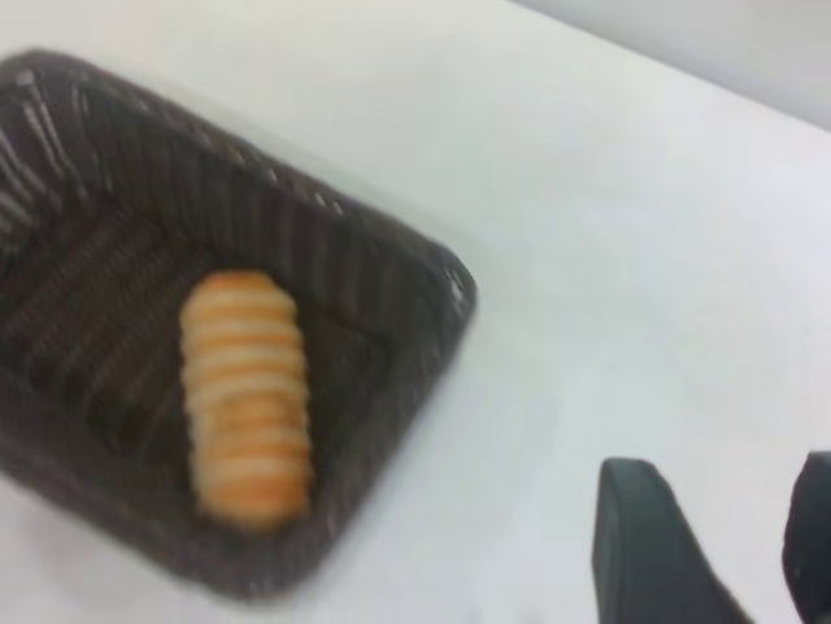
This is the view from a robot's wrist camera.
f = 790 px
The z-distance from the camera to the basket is 41.2 cm.
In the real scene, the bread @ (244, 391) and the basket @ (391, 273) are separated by 9.6 cm, point to point.
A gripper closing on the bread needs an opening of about 6.3 cm.
